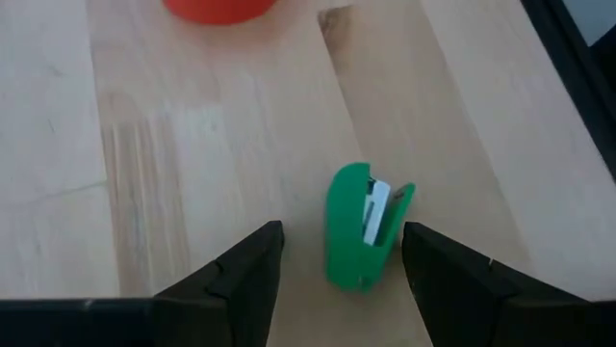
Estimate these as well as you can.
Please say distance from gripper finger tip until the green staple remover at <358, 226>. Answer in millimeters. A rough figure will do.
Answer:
16
